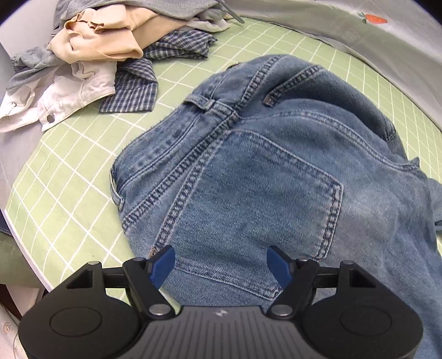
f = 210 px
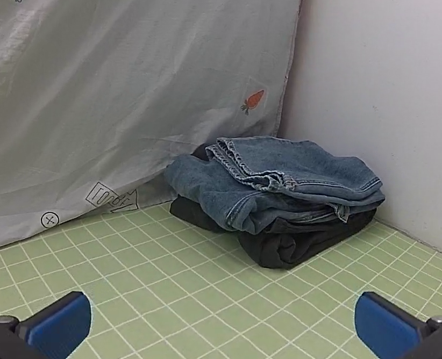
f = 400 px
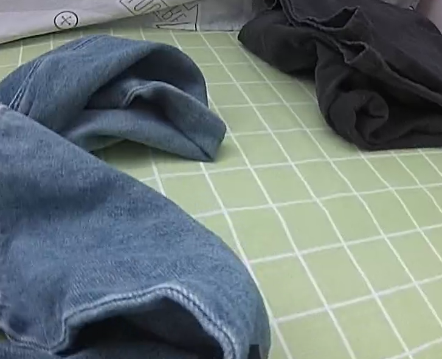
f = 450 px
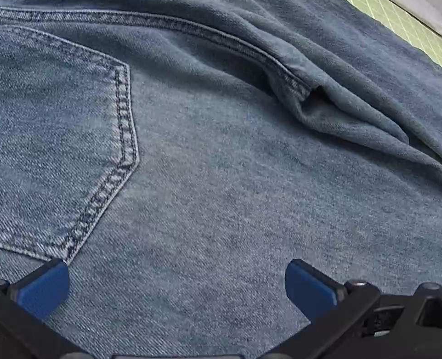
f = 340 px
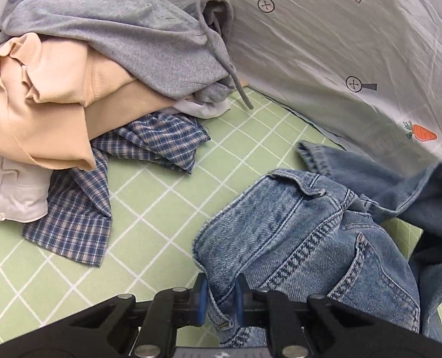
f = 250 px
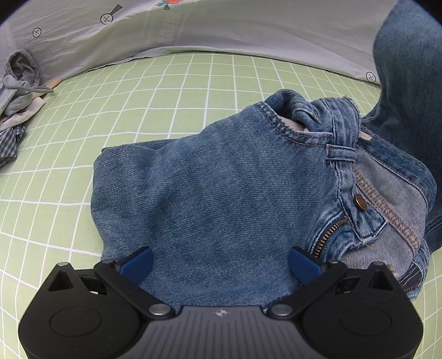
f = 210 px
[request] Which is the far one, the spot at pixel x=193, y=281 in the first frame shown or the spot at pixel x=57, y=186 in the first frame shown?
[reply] spot at pixel x=57, y=186 in the first frame shown
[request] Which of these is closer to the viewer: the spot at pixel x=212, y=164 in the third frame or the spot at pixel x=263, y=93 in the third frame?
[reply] spot at pixel x=212, y=164 in the third frame
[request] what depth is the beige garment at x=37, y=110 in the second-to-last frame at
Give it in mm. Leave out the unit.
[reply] 152
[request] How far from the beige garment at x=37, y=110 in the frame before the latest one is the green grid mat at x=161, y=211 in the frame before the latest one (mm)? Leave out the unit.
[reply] 153
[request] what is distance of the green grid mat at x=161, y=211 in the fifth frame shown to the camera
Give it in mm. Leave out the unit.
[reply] 244
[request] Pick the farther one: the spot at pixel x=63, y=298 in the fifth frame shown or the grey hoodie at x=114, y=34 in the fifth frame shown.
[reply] grey hoodie at x=114, y=34 in the fifth frame shown
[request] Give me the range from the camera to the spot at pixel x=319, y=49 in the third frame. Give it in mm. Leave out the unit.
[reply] 433
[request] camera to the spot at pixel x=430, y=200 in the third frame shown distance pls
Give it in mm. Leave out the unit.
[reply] 370
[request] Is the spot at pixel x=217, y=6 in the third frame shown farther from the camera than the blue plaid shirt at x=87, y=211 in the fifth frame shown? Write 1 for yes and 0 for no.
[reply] 1
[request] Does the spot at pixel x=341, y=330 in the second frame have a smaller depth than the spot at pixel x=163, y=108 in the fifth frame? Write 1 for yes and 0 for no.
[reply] 0
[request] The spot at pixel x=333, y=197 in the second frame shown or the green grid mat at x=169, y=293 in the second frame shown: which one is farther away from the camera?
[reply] spot at pixel x=333, y=197 in the second frame shown
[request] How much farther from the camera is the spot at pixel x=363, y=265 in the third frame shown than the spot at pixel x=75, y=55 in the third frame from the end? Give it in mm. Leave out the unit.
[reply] 125
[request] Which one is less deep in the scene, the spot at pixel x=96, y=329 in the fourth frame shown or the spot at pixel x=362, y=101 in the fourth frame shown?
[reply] spot at pixel x=96, y=329 in the fourth frame shown
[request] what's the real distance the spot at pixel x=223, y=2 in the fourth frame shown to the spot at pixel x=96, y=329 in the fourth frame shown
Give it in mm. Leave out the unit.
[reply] 259
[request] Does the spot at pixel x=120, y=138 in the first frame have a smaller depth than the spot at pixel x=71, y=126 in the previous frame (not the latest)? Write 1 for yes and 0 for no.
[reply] 0
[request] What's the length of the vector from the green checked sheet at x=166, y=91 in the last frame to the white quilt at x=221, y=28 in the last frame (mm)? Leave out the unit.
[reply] 199
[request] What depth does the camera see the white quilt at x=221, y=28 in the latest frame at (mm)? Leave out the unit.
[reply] 295
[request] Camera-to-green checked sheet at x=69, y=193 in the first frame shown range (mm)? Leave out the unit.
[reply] 210
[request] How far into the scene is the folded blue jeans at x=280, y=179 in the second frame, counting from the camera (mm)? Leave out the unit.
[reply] 606
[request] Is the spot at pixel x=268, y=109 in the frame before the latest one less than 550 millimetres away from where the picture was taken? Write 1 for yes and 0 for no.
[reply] 1
